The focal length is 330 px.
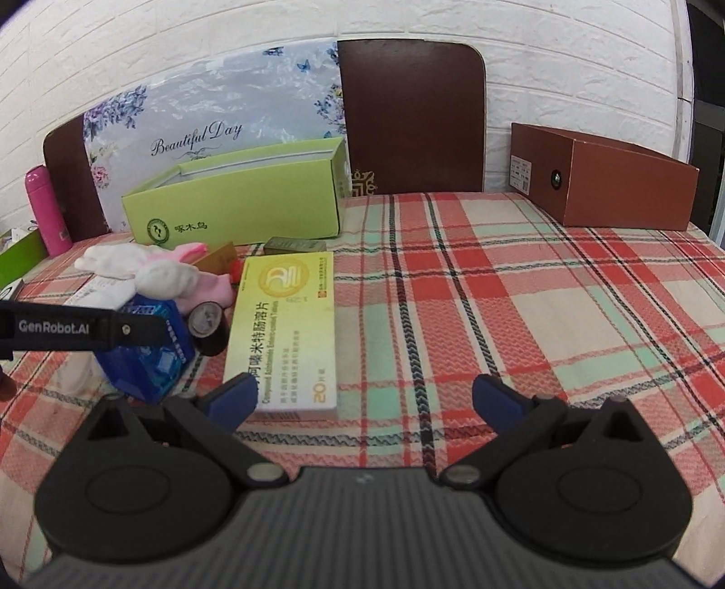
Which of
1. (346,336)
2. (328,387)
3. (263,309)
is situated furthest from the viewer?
(346,336)

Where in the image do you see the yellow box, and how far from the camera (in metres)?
(286, 326), 0.202 metres

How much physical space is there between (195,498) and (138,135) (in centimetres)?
60.4

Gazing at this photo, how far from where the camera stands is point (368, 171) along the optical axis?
488 millimetres

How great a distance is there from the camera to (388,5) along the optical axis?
1.194ft

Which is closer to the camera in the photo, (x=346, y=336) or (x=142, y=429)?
(x=142, y=429)

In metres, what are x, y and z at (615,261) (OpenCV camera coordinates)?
(0.282, -0.035, 0.298)

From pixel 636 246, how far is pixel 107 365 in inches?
21.85

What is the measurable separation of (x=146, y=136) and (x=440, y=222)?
49.0 cm

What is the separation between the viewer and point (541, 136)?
366mm

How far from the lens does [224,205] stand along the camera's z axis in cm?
34.6

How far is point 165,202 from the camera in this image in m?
0.342

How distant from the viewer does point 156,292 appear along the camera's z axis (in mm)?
189

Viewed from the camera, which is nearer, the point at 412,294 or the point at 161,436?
the point at 161,436

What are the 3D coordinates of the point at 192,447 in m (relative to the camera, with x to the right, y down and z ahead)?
(-0.041, 0.037, 0.068)

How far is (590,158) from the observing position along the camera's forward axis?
30.7 centimetres

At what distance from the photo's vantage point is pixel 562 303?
252 mm

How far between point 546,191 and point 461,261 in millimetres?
192
